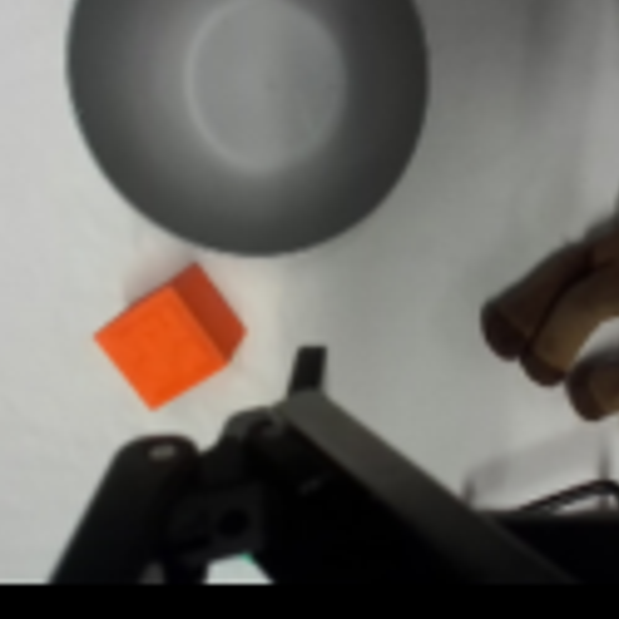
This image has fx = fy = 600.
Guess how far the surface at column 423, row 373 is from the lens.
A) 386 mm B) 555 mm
A

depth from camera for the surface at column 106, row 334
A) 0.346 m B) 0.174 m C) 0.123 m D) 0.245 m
A

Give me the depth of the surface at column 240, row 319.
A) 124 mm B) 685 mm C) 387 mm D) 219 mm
C

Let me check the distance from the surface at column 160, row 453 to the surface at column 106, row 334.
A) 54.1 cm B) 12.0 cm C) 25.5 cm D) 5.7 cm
C

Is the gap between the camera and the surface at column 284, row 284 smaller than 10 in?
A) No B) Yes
A

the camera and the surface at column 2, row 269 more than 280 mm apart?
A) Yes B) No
A

